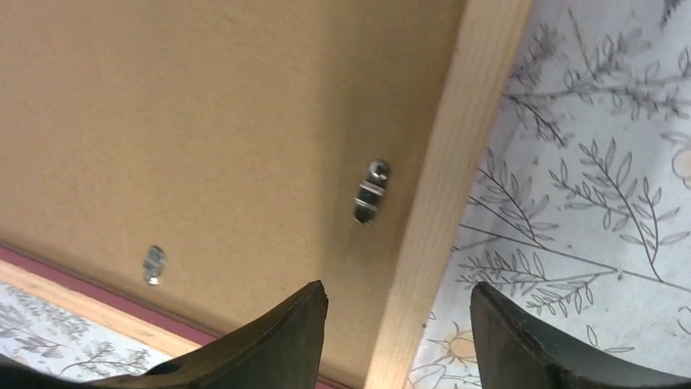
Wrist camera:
Estimate how far the small metal clip near (373, 185) sits to the left or right of the gripper tips. Report lengths in mm.
=> left: 8
How far forward along the approach axis does the small metal clip near (373, 185) sit relative to the gripper's fingertips? Report lengths in mm.
=> 25
